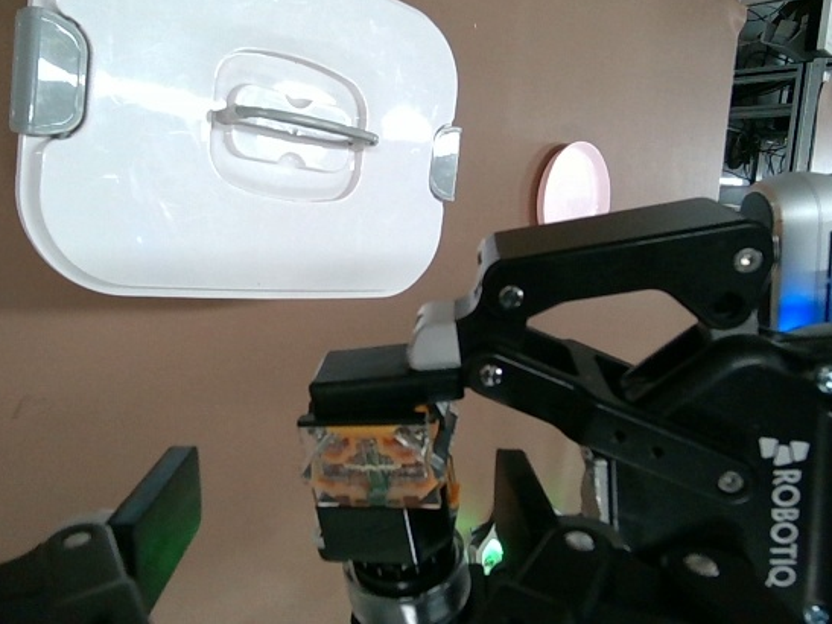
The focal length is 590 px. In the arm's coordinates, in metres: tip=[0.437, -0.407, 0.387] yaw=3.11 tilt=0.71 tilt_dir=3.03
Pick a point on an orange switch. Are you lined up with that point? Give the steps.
Orange switch: pixel (371, 463)
Where the gripper would land if lowered straight down: (346, 488)
Offset right in the image ≈ -0.010 m, ignoring height (the point only appears right of the landing spot because of the viewpoint)
Offset up in the image ≈ 0.020 m
Image right, in the arm's axes = (cos(yaw), sin(yaw)) = (cos(3.11), sin(3.11)) = (-1.000, 0.032)
Image up, in the arm's axes = (-sin(yaw), cos(yaw)) = (-0.032, -1.000)
Move = offset right × image right + offset up × image up = -0.010 × (-1.000, 0.032) + 0.020 × (-0.032, -1.000) = (0.009, -0.020) m
Target = tip + move = (0.437, -0.407) + (0.009, -0.020) = (0.446, -0.427) m
Length of the move = √(0.009² + (-0.020)²) = 0.022 m
Lined up (within 0.02 m)? 0.022 ≥ 0.02, so no
